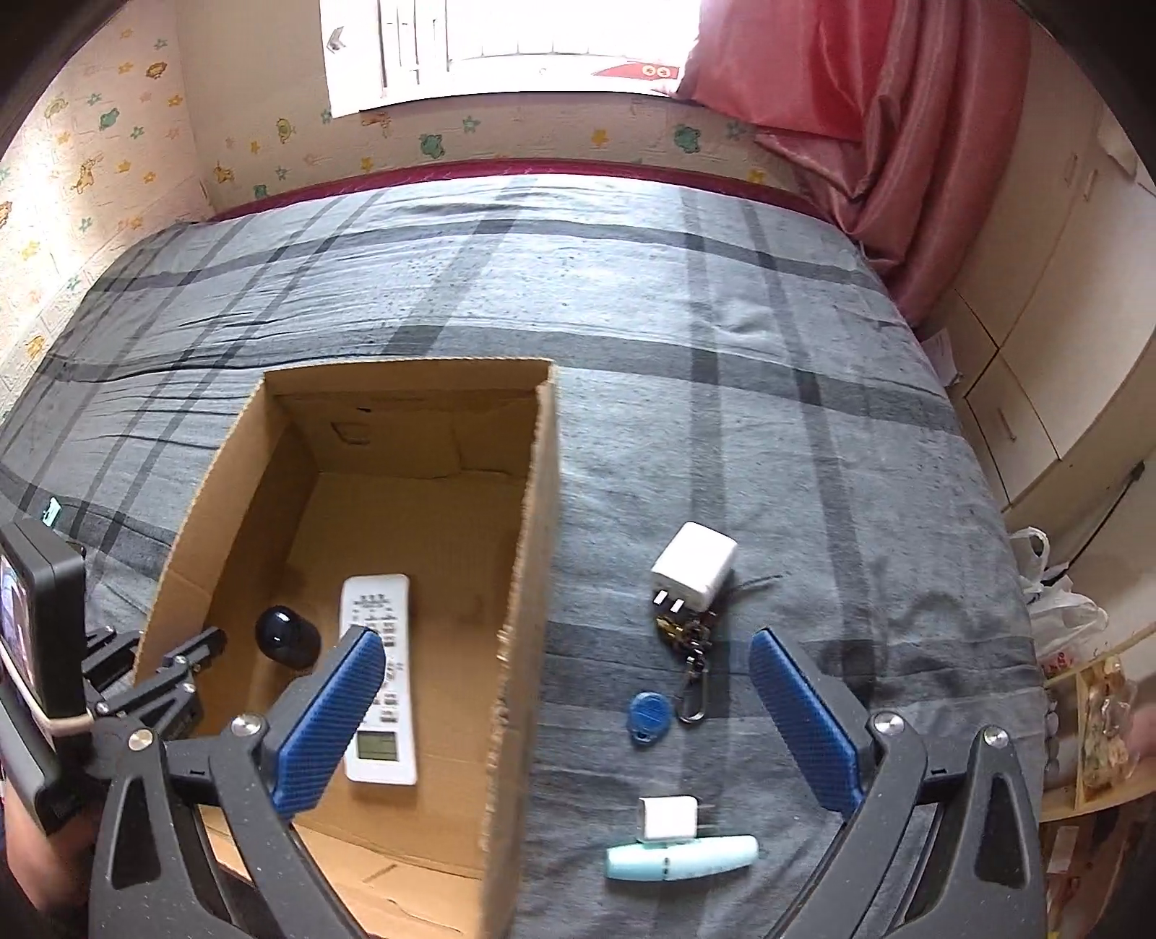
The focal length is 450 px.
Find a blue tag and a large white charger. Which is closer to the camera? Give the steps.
Blue tag: pixel (646, 714), depth ~ 24.5 cm
Large white charger: pixel (693, 564), depth ~ 28.2 cm
Depths: 24.5 < 28.2
Answer: blue tag
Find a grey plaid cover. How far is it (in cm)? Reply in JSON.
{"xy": [650, 325], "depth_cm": 45.6}
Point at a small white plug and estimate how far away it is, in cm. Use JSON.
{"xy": [667, 820], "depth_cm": 19.4}
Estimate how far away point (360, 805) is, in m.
0.208
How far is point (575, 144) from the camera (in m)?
0.914
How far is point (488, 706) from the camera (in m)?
0.250
